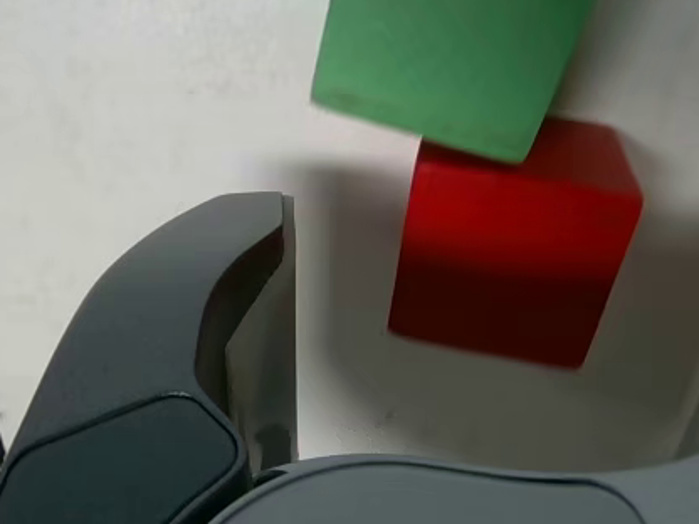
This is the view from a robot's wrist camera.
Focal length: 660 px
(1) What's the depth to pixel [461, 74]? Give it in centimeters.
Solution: 11.4 cm
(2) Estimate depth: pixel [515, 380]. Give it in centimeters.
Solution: 19.2 cm
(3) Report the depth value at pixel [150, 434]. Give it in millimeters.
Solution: 69 mm
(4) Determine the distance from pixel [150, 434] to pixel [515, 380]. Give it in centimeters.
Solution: 14.1 cm
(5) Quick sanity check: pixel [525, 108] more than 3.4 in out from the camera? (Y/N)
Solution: Y
